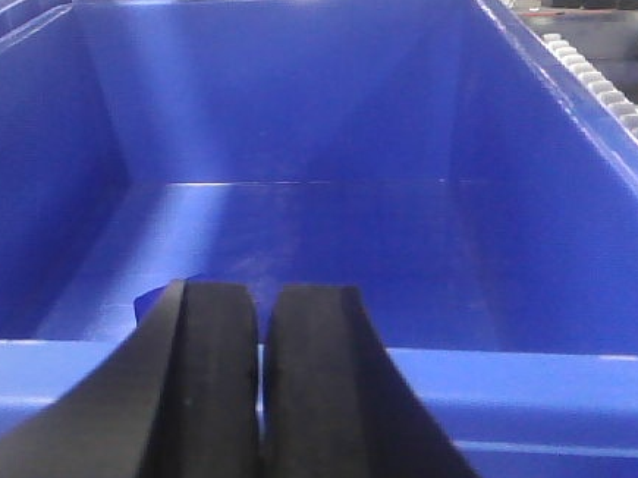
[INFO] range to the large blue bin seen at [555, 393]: 171 millimeters
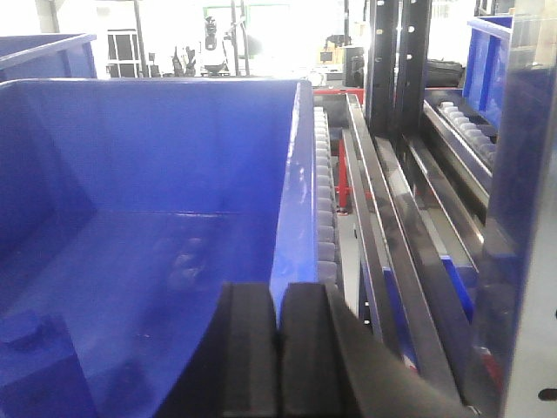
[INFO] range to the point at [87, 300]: 409 millimeters
